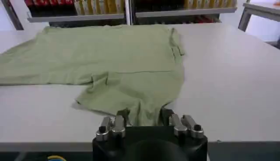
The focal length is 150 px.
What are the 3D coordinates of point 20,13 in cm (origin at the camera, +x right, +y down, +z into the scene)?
(-158.0, -91.5, 187.5)

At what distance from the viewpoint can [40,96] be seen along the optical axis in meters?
0.26

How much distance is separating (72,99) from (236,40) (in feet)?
1.56

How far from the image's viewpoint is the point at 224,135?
187mm

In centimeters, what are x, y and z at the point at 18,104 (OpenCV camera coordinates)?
(-20.6, 3.6, 24.1)

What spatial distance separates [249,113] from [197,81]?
98 mm

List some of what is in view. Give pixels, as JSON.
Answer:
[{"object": "shirt", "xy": [118, 61]}]

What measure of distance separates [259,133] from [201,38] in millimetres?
342

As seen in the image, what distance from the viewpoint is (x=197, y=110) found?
0.725ft

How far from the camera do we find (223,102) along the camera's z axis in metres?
0.23

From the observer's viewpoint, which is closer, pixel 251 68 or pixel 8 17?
pixel 251 68

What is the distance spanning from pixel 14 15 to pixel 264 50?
2.59 meters

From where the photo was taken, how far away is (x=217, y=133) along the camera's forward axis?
189 millimetres

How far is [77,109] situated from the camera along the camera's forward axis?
0.23 metres

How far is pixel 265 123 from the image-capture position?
0.20 m

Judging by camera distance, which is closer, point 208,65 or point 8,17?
point 208,65

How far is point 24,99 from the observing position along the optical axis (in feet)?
0.82

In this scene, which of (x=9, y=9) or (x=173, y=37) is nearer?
(x=173, y=37)
